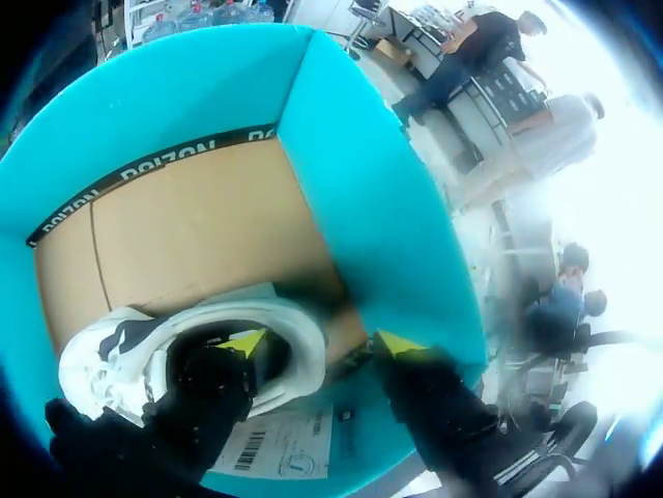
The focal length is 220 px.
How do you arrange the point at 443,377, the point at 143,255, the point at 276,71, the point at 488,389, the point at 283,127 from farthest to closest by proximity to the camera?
the point at 488,389 > the point at 283,127 > the point at 143,255 > the point at 276,71 > the point at 443,377

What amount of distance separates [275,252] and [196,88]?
6.90 inches

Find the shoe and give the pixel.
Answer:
[113,364]

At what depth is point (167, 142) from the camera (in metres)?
0.15

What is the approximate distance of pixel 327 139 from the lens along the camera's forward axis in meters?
0.17

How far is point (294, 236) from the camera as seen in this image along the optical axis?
0.23 metres

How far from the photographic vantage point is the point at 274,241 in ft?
0.72

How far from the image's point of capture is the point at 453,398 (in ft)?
0.18

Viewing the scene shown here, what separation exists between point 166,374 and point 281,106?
0.807 ft

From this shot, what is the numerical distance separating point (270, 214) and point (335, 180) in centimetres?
8.0

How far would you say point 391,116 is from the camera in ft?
0.35

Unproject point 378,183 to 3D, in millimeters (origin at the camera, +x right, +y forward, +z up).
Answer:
(37, 141, 46)

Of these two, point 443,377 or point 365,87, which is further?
point 365,87

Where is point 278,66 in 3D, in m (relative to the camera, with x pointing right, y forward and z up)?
(-0.040, 0.135, 0.159)

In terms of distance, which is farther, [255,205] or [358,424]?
[255,205]

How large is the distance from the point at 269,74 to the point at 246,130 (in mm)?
77

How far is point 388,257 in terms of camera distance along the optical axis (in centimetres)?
16.3

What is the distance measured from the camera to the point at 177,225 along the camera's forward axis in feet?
0.60
